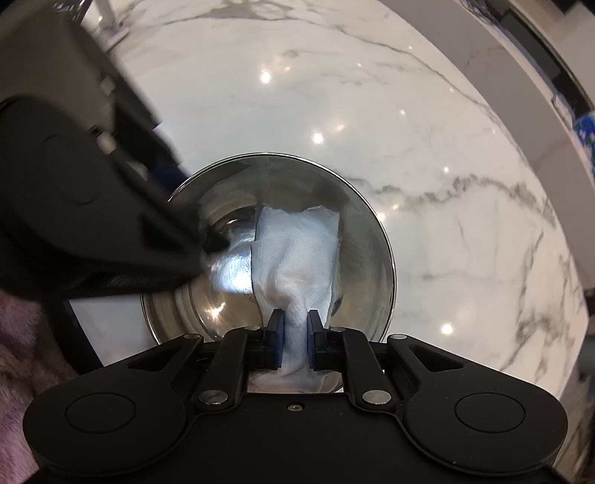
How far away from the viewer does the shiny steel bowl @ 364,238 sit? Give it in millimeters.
roughly 143mm
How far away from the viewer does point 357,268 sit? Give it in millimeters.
roughly 143mm
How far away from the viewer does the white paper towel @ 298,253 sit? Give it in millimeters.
roughly 143mm
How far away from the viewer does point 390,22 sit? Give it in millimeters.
roughly 309mm
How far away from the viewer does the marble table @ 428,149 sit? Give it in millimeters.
roughly 253mm
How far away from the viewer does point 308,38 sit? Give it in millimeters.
roughly 257mm
